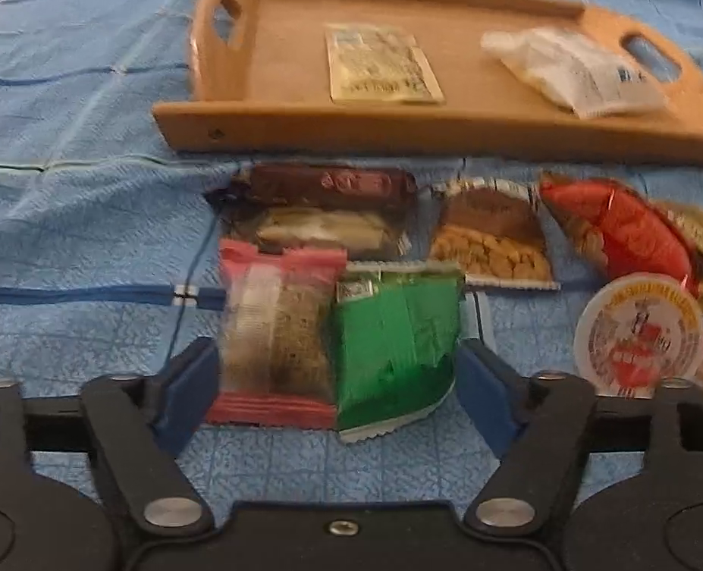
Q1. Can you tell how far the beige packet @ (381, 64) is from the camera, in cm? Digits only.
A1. 33.7

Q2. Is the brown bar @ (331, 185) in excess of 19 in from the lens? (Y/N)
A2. N.

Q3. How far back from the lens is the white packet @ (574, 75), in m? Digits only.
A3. 0.312

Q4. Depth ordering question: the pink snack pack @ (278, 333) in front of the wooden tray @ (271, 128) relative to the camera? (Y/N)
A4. Y.

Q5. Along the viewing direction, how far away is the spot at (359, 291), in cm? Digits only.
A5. 17.8

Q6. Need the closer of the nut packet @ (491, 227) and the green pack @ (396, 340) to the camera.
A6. green pack

